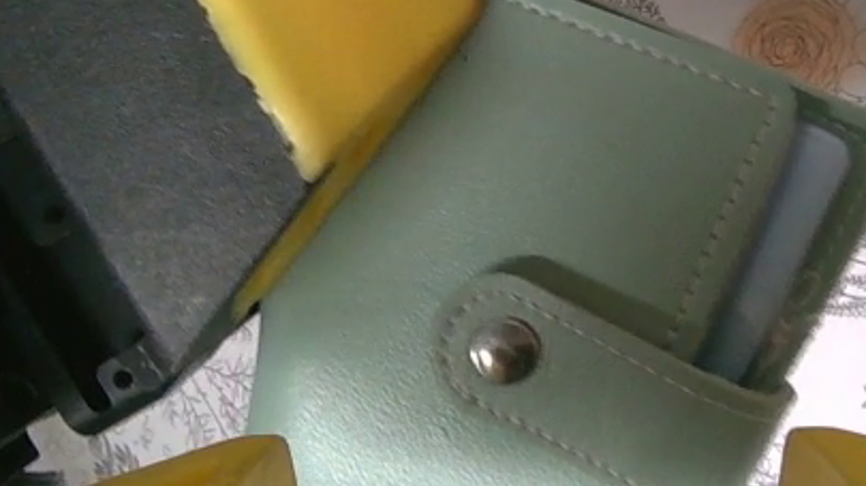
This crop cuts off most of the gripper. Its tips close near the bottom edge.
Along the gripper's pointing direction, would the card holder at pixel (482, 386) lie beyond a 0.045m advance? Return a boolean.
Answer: False
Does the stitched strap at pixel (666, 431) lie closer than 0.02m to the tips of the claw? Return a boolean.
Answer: False
